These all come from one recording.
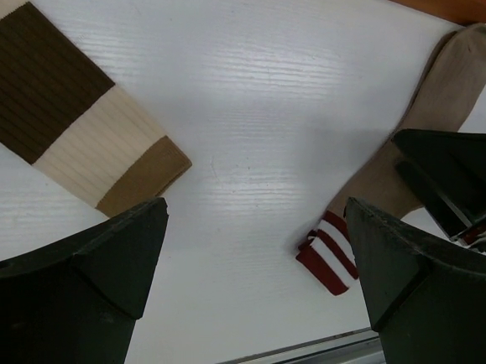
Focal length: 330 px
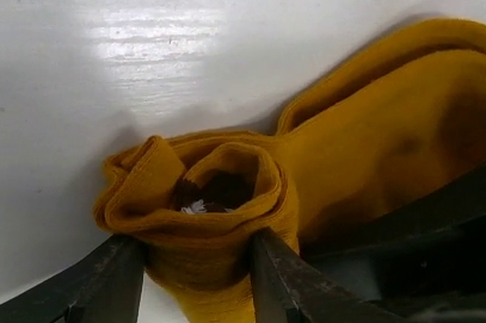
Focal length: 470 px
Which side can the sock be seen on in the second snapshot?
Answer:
Right.
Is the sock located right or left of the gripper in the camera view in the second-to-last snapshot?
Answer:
Left.
